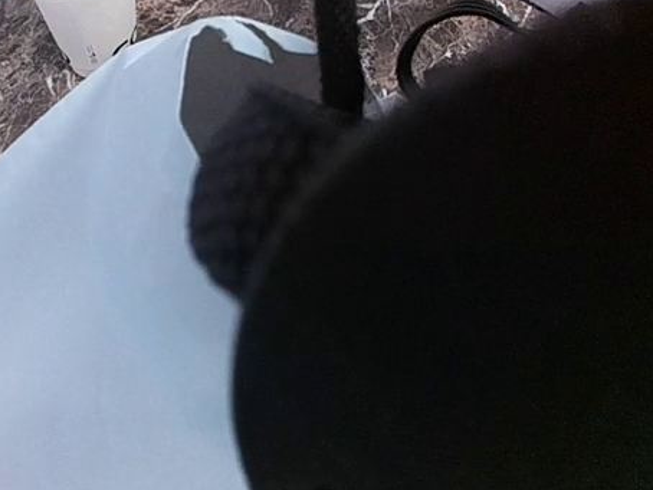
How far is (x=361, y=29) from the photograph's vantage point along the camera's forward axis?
0.44 m

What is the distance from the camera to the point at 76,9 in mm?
284

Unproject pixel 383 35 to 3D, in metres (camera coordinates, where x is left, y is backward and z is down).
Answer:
(-0.056, -0.439, -0.199)

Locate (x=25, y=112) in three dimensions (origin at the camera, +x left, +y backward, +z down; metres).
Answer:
(0.249, -0.347, -0.110)

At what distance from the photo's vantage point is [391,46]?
0.44 metres

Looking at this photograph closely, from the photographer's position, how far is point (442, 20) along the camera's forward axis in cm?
46.3

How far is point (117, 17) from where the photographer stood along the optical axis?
318 mm

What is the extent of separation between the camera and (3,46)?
36.5 cm

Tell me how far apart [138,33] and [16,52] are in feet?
0.39

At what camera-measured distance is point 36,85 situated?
0.36 metres

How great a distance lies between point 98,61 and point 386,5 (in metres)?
0.28

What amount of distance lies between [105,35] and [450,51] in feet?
1.04

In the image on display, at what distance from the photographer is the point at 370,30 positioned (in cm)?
43.8

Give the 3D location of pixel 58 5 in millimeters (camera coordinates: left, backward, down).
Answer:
(182, -276, -166)

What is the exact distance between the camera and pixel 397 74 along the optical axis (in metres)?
0.43
